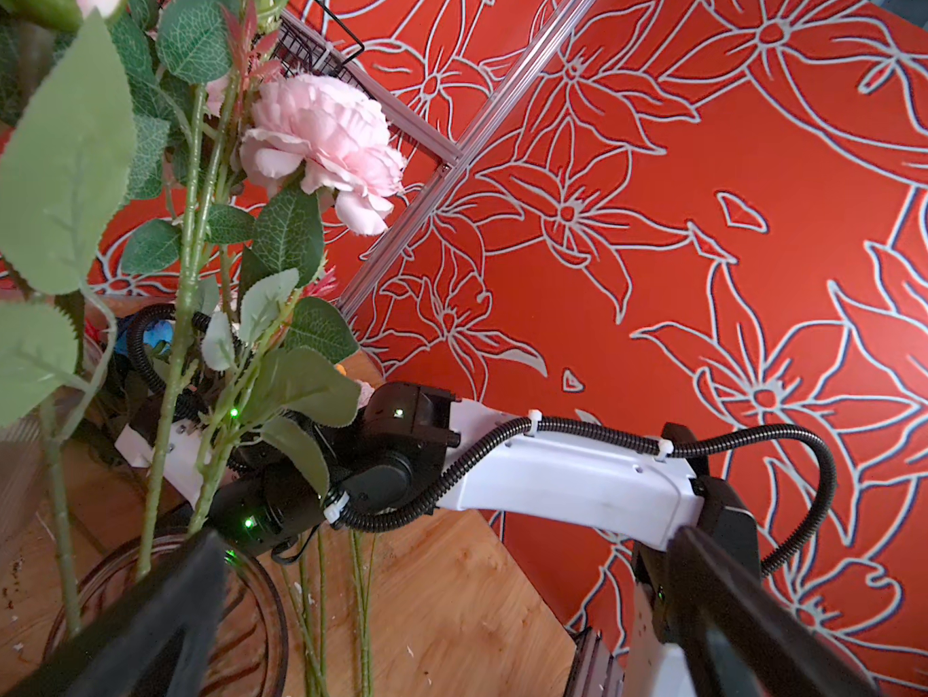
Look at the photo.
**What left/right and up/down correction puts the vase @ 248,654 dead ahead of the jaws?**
left: 0.091m and down: 0.156m

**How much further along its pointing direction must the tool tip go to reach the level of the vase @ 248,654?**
around 0.062m

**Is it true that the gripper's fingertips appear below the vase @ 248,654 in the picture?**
no

